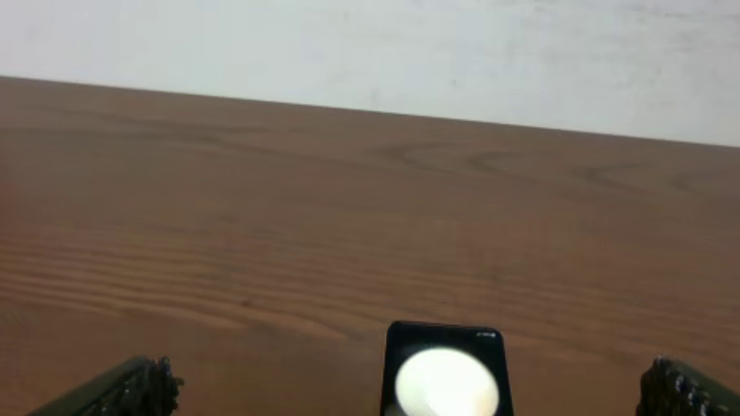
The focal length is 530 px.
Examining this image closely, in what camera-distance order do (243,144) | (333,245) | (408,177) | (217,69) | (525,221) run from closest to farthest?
(333,245) < (525,221) < (408,177) < (243,144) < (217,69)

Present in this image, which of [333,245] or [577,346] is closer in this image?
[577,346]

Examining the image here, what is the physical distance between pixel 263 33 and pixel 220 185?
21.2cm

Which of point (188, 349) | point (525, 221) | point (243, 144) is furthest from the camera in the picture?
point (243, 144)

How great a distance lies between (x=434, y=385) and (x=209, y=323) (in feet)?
0.464

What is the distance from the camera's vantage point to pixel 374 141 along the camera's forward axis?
1.820 feet

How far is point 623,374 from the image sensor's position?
11.98 inches

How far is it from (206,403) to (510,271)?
0.220m

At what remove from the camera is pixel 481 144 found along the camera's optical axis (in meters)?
0.559

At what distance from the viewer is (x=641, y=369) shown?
30.8cm

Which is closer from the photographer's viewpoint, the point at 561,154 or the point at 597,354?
the point at 597,354

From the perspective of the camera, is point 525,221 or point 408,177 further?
point 408,177

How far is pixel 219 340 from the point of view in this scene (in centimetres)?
32.0

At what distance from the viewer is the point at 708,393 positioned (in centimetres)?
7.5

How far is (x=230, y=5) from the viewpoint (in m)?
0.579

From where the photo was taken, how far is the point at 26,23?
2.026 feet

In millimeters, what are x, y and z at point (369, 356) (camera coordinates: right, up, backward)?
(0, -87, -312)

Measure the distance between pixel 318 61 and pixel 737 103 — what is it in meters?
0.476

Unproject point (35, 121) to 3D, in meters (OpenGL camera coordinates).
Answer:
(-0.339, 0.088, -0.558)

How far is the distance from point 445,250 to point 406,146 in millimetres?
177

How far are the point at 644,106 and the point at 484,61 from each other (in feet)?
0.630

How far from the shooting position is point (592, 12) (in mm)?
533

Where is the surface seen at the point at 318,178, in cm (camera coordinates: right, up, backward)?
(-4.5, 2.7, -48.3)
